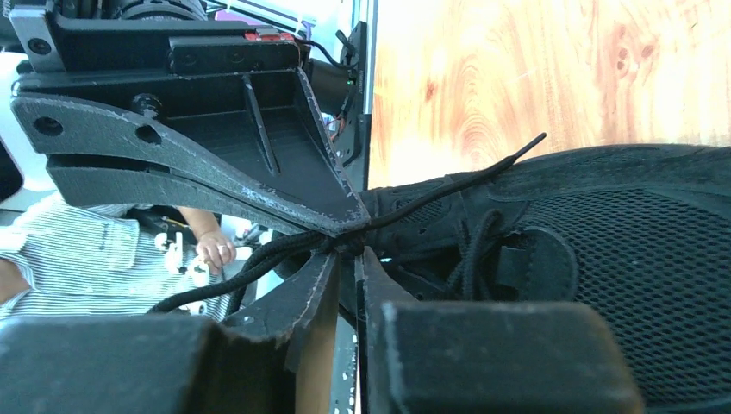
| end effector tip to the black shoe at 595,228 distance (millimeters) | 86 |
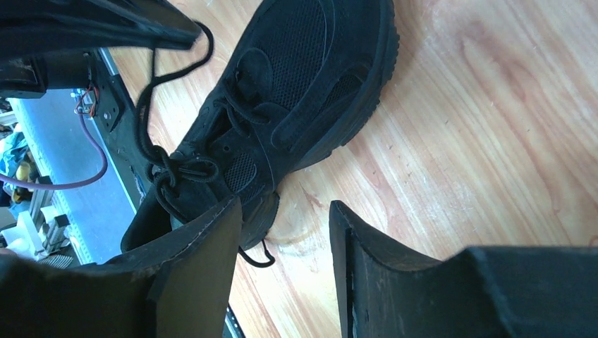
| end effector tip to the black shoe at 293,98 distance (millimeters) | 58 |
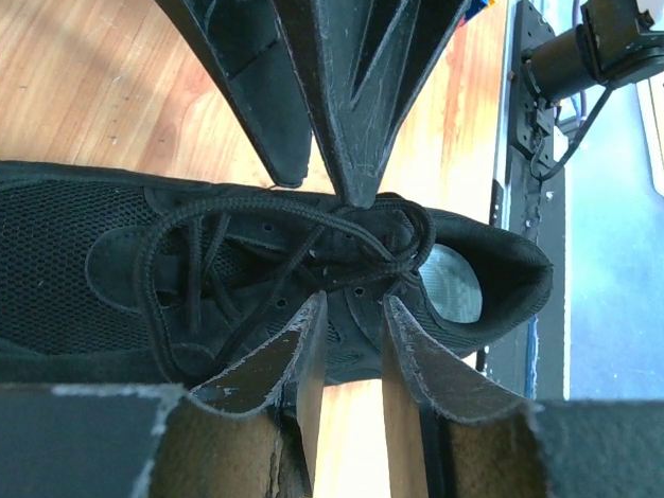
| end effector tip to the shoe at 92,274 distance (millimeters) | 81 |
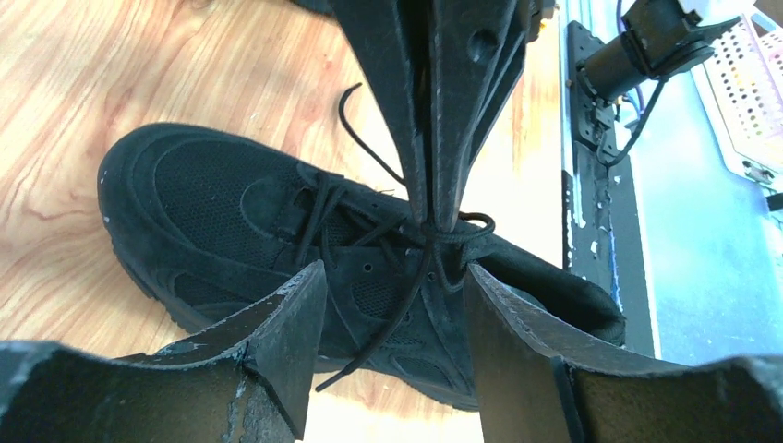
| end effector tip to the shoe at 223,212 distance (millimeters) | 82 |
